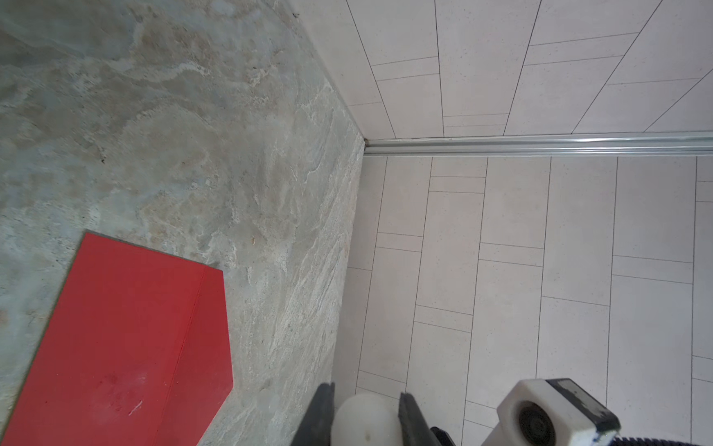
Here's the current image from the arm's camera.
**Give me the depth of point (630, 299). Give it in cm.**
Approximately 53.7 cm.

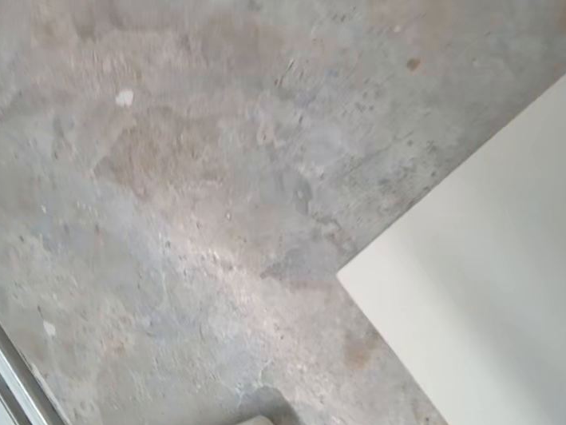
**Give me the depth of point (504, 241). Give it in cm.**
Approximately 18.1 cm.

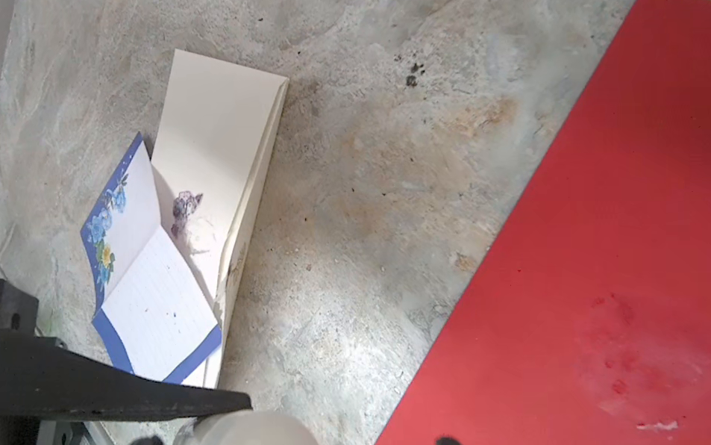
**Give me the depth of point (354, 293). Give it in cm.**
Approximately 26.7 cm.

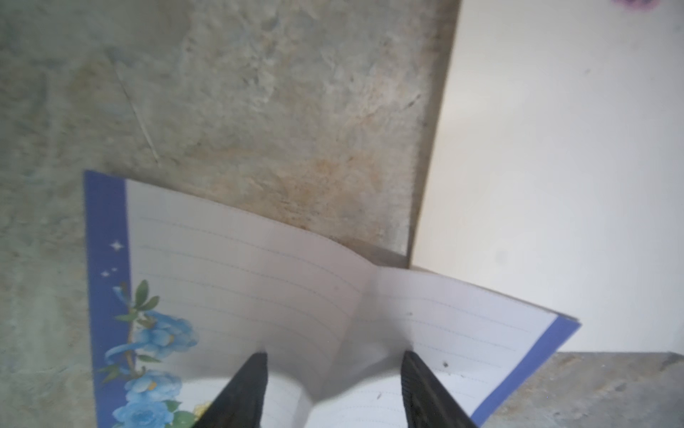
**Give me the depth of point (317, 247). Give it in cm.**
Approximately 7.7 cm.

